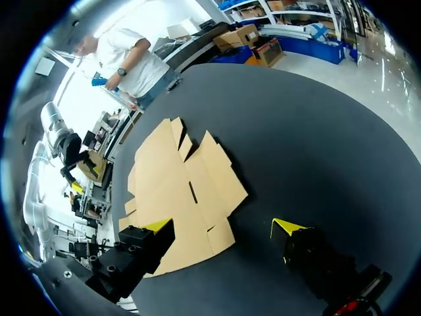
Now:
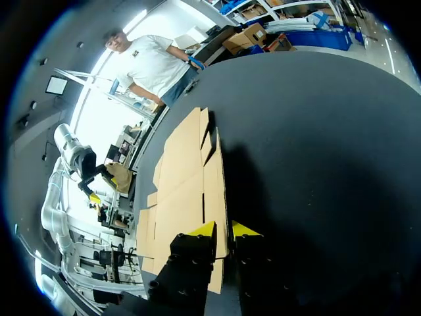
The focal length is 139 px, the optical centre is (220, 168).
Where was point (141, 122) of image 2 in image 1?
[119, 110]
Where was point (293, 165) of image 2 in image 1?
[256, 186]
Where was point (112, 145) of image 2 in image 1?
[89, 131]
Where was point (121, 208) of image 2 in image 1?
[94, 197]
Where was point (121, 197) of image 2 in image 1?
[95, 186]
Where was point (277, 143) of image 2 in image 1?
[246, 165]
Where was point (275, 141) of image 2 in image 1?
[245, 163]
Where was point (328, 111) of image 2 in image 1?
[296, 142]
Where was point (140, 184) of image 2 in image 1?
[117, 178]
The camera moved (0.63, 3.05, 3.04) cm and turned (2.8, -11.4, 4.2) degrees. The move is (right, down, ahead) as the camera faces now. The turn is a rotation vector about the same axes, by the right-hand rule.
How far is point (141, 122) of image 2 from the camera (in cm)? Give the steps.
In image 1: (119, 110)
Lens distortion: too large to triangulate
Estimated depth ≈ 250.1 cm
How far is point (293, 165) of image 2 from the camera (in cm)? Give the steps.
In image 1: (256, 186)
Lens distortion: too large to triangulate
Estimated depth ≈ 13.1 cm
